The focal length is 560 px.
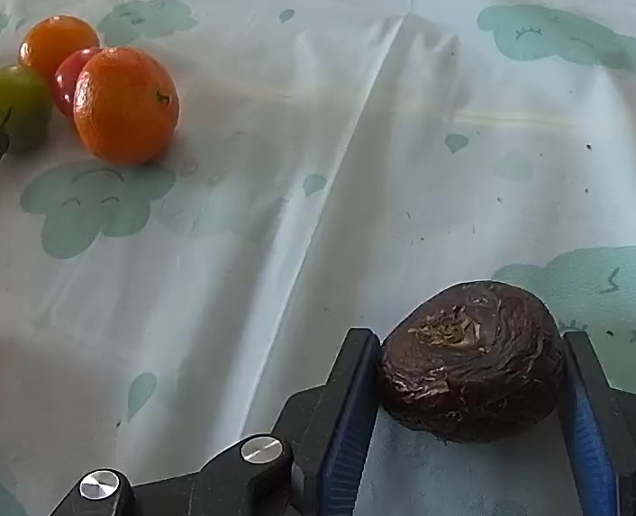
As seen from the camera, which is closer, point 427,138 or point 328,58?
point 427,138

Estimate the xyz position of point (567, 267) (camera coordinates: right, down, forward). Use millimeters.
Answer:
(65, 3, 135)

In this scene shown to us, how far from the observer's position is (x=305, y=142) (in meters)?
0.180

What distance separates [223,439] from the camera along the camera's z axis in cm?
12.8

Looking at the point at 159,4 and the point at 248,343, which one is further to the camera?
the point at 159,4

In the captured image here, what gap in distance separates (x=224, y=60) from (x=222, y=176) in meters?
0.068

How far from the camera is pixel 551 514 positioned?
0.102 metres

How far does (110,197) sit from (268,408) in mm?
98

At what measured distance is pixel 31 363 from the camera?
152mm

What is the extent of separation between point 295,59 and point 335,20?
31 mm

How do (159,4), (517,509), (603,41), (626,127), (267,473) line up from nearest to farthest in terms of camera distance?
(267,473), (517,509), (626,127), (603,41), (159,4)

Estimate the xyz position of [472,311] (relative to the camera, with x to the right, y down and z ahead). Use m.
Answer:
(0.030, 0.011, 0.107)

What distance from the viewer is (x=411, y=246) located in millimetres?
149

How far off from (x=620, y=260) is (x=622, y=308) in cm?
1.5

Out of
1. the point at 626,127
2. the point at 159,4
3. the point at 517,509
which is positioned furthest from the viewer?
the point at 159,4

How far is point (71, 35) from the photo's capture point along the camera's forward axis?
0.709 ft

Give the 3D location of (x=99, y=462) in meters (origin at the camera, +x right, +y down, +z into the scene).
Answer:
(-0.059, 0.053, 0.130)

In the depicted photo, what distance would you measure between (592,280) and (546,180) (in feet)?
0.119

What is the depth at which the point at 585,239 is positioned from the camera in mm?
138

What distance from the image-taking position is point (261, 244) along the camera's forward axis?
0.159 metres

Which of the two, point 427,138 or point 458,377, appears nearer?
point 458,377

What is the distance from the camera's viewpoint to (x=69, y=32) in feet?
0.710

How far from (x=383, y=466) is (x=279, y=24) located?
18.6 centimetres
